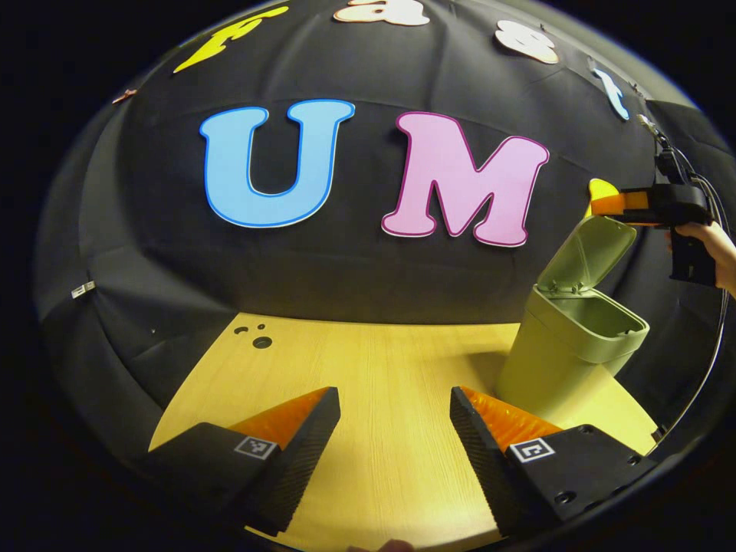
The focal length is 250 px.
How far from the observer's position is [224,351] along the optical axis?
1.710 ft

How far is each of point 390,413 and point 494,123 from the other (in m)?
0.702

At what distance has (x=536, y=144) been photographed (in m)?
0.382

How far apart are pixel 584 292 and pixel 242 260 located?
775 mm

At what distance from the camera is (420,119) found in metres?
0.378

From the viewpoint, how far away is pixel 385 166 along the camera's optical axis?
43.1 centimetres

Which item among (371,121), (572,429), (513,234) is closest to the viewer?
(572,429)

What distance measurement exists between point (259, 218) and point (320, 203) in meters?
0.137

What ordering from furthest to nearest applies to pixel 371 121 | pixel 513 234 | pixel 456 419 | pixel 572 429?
pixel 513 234 > pixel 371 121 > pixel 456 419 > pixel 572 429

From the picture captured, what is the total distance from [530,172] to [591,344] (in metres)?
0.434

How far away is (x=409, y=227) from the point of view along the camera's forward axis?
497 millimetres

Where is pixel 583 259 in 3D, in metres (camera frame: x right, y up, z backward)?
(0.373, 0.038, -0.306)

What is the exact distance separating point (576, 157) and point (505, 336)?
0.619 metres

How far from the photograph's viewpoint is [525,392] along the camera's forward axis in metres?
0.329

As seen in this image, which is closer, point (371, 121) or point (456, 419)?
point (456, 419)

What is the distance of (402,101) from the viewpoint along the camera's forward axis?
1.175 ft

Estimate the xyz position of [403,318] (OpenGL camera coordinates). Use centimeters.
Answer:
(9.3, -12.8, -63.6)

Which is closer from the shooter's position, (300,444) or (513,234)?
(300,444)

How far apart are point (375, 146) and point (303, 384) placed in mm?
557

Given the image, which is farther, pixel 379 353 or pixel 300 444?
pixel 379 353

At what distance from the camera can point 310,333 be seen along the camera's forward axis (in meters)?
0.628

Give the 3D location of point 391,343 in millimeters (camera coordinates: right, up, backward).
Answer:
(57, -195, -605)

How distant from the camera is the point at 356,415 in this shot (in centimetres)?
38.9
